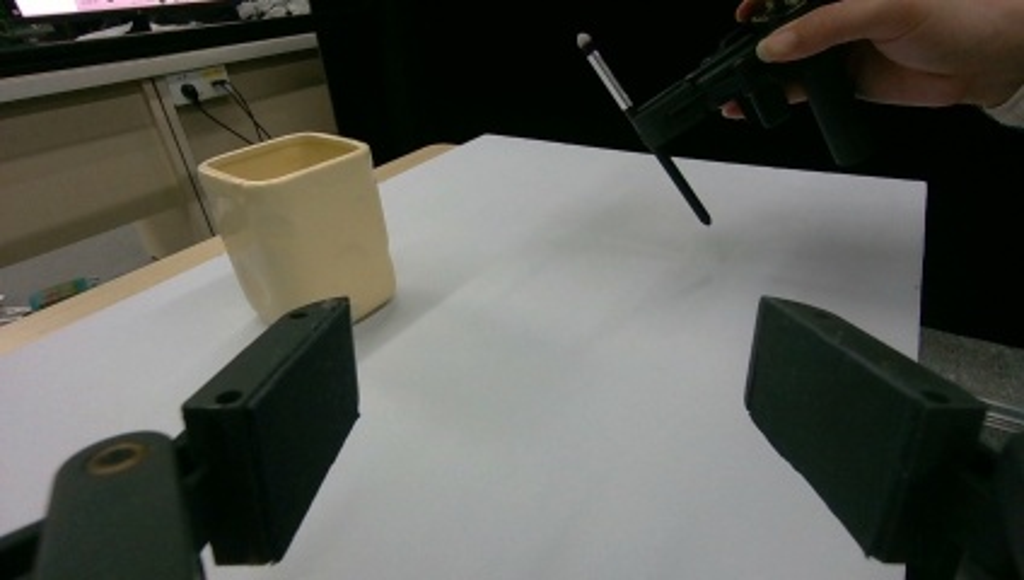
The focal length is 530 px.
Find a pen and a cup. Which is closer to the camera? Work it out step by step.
Pen: at (670, 170), depth ≈ 35.2 cm
Cup: at (293, 194), depth ≈ 28.3 cm
Comparison: 28.3 < 35.2
Closer to the camera: cup
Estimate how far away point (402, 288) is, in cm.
39.1
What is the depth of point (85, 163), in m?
1.337
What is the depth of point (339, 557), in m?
0.207
